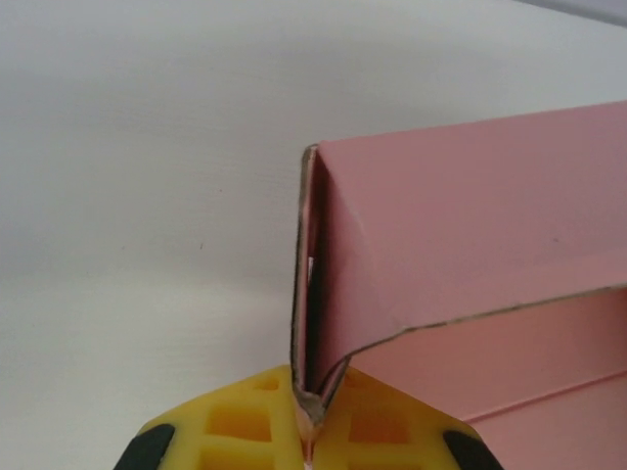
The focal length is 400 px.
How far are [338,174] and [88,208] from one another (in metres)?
0.194

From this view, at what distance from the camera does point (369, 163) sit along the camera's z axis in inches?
2.88

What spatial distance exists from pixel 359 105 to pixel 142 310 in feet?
0.658

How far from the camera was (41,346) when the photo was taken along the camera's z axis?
192 mm

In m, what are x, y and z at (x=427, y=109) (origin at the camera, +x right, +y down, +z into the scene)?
(0.088, -0.097, 0.311)

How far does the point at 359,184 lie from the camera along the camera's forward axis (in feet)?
0.229

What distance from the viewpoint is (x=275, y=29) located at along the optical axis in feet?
0.959

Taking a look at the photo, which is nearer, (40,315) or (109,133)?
(40,315)

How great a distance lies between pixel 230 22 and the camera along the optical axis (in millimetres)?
282

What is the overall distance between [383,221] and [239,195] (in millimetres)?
190

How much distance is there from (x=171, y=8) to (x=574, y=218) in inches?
11.52

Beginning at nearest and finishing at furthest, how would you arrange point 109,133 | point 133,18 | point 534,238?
1. point 534,238
2. point 109,133
3. point 133,18

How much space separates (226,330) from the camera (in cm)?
21.9

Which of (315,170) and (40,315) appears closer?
(315,170)

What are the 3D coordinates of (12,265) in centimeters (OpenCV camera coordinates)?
(-15.2, 1.5, 19.9)

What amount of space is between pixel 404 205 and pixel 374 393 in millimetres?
36

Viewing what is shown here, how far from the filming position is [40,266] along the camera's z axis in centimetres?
20.2

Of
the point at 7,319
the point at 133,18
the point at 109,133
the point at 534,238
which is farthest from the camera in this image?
the point at 133,18

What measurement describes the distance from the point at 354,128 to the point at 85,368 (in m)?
0.220

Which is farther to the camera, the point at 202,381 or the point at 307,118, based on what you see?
the point at 307,118

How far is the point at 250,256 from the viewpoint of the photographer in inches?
9.28

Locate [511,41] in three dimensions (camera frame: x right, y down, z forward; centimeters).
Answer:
(18.1, -17.7, 36.7)

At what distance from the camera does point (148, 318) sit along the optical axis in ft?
0.688
